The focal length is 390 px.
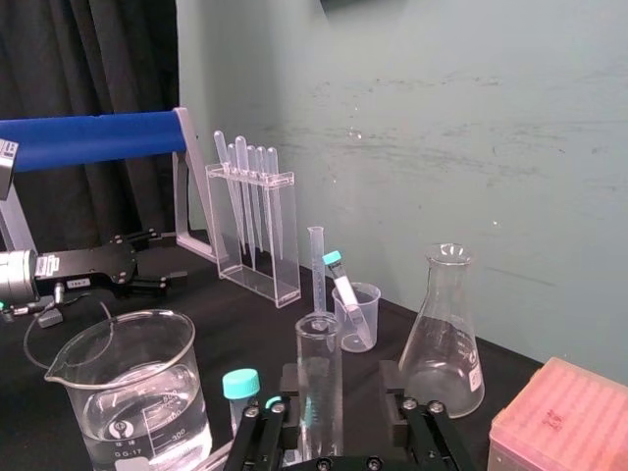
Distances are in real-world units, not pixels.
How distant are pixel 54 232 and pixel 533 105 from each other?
121.3 centimetres

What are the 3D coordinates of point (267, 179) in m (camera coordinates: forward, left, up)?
(0.509, 0.066, 0.083)

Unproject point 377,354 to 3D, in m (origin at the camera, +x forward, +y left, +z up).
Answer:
(0.459, -0.071, -0.134)

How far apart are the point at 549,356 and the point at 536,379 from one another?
1.453ft

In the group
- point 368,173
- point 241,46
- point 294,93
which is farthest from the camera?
point 241,46

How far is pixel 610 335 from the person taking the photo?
61.1cm

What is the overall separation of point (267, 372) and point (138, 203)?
0.71 m

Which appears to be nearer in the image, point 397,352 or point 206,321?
point 397,352

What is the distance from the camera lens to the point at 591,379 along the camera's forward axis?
1.076ft

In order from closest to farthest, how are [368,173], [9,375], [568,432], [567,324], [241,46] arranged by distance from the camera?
[568,432] → [9,375] → [567,324] → [368,173] → [241,46]

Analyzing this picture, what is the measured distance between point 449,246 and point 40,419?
432 mm

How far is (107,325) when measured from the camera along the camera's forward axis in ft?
1.02

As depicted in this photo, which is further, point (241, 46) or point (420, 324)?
point (241, 46)

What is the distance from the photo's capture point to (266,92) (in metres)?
1.08

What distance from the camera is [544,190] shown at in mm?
626

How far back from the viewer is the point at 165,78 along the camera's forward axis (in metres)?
1.14

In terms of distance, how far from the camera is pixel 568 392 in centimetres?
31.4

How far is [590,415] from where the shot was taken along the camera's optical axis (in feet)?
0.96

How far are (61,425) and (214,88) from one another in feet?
3.68

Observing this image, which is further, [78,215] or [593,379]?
[78,215]

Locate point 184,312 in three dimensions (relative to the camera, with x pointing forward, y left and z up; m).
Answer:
(0.560, 0.193, -0.103)

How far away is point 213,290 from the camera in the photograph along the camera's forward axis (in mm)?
621

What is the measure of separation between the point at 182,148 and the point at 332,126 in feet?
1.26
